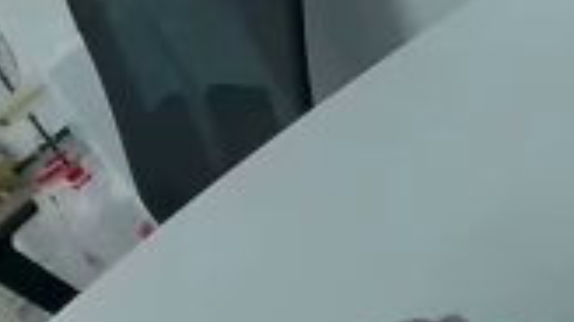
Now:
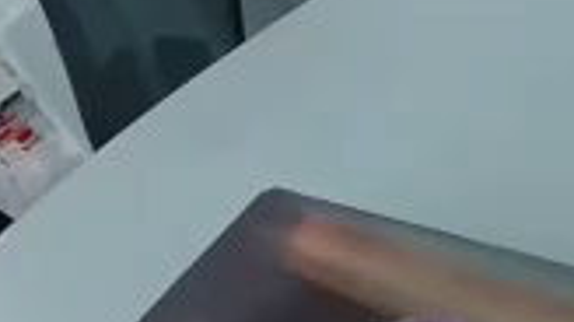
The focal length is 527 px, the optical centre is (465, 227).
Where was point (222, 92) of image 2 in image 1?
[294, 176]
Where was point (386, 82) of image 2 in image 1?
[530, 185]
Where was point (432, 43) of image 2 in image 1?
out of view
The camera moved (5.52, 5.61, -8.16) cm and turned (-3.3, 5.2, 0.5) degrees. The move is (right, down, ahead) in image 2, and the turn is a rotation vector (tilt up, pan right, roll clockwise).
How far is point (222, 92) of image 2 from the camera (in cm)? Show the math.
Same point in image 1: (294, 176)
Lens distortion: too large to triangulate
Estimated depth ≈ 37.8 cm
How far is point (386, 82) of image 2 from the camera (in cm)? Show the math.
Same point in image 1: (530, 185)
Lens distortion: small
Corrected for the turn = (530, 185) rotated by (3.3, -5.2, -0.5) degrees = (482, 154)
Parallax in x = 482 − 386 = 96 px
Pixels from centre = 482 − 465 = 17 px
Depth = (focal length × move right − pixels from centre × move ahead) ÷ parallax = (527 × 5.52 − 17 × (-8.16)) ÷ 96 = (2909.04 − (-138.72)) ÷ 96 = 3047.76 ÷ 96 = 31.7 cm
